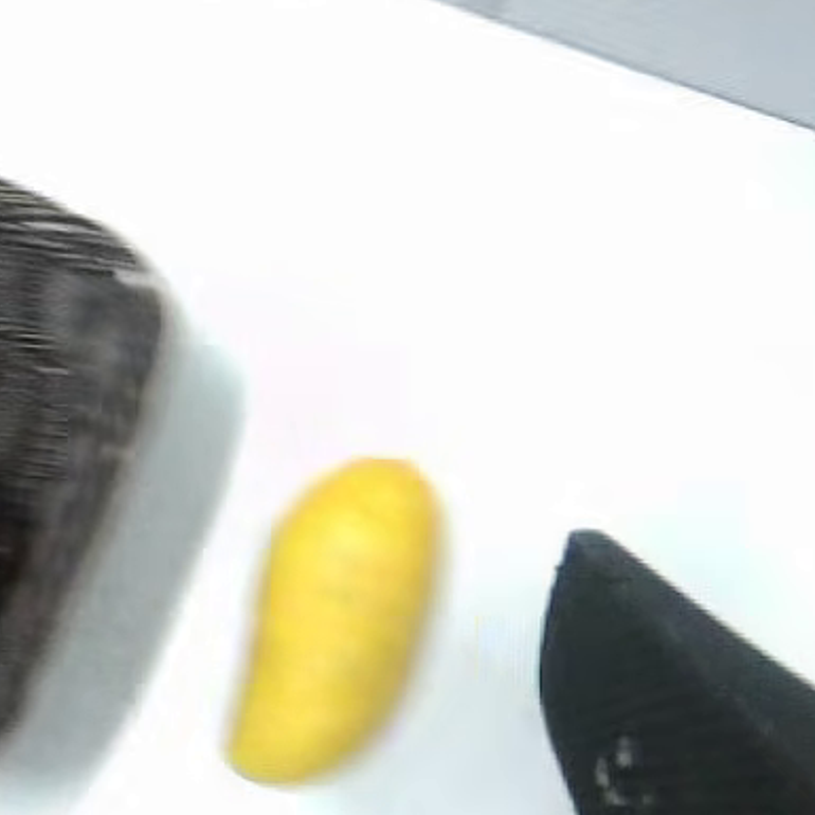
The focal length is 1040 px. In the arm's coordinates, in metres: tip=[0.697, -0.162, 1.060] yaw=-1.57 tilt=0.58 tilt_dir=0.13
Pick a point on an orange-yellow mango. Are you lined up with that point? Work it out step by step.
Orange-yellow mango: pixel (339, 612)
Going straight down, the gripper lands at: (313, 583)
Error right in the image ≈ 0.008 m
Error up in the image ≈ -0.010 m
Image right, in the arm's axes = (cos(yaw), sin(yaw)) = (cos(-1.57), sin(-1.57)) = (0.001, -1.000)
Image up, in the arm's axes = (-sin(yaw), cos(yaw)) = (1.000, 0.001)
Move = error right * image right + error up * image up = 0.008 * (0.001, -1.000) + (-0.010) * (1.000, 0.001) = (-0.010, -0.008) m
New position = tip + move = (0.697, -0.162) + (-0.010, -0.008) = (0.687, -0.170) m
Distance to move = sqrt((-0.010)^2 + (-0.008)^2) = 0.013 m
Lined up (within 0.02 m)? 0.013 < 0.02, so yes
